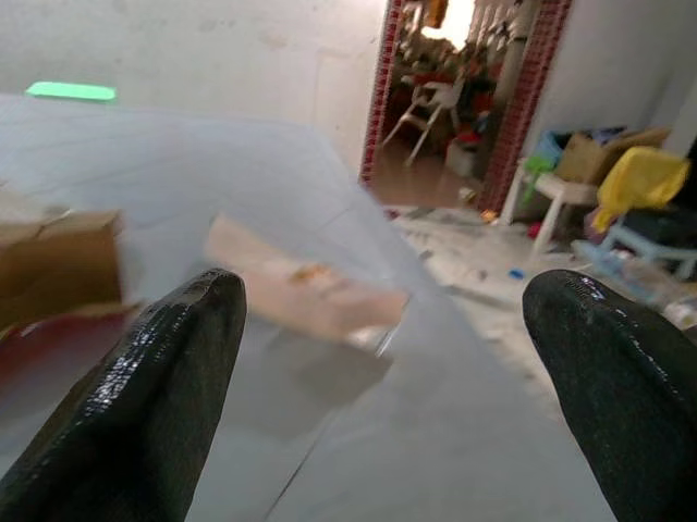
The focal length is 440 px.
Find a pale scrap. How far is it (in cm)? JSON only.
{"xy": [306, 287], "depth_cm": 27.4}
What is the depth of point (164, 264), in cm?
31.2
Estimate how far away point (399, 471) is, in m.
0.194
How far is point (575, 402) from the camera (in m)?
0.082
